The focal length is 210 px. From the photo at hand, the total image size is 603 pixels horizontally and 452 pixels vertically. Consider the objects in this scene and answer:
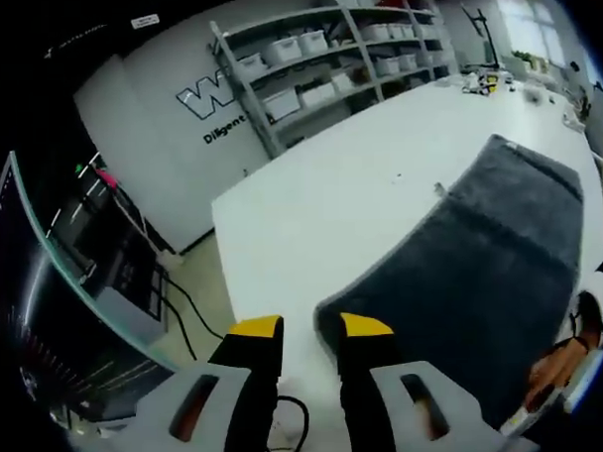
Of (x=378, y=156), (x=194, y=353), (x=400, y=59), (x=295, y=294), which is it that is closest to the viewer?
(x=295, y=294)

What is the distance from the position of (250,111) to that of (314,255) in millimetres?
2173

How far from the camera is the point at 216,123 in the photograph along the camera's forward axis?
206.4 cm

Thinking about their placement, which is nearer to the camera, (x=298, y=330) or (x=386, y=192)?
(x=298, y=330)

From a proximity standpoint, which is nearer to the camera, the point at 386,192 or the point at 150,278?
the point at 386,192

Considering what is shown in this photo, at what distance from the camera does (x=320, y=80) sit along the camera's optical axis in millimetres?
2371

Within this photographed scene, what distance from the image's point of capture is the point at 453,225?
0.29 metres

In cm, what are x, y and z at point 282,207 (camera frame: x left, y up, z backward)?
(5.3, 5.0, -57.6)

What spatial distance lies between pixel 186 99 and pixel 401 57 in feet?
10.23

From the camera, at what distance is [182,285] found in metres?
1.89

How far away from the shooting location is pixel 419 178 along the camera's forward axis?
16.63 inches

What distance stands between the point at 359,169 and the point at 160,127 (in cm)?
228.4

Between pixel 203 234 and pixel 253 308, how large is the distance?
2.35 meters

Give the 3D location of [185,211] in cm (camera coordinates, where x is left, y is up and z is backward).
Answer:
(135.9, 16.4, -220.9)

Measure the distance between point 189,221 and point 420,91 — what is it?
258.2 centimetres

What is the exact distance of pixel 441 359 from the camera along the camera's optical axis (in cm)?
17.1

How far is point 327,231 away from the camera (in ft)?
1.41

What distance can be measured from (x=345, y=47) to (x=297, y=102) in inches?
35.82

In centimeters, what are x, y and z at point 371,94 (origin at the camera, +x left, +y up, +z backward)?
(-101.4, 191.9, -252.2)

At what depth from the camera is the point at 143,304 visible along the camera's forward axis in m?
1.36

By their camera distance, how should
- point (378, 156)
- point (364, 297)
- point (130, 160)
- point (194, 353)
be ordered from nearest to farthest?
point (364, 297) < point (378, 156) < point (194, 353) < point (130, 160)

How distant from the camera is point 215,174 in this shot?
89.59 inches

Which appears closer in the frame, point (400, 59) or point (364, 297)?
point (364, 297)
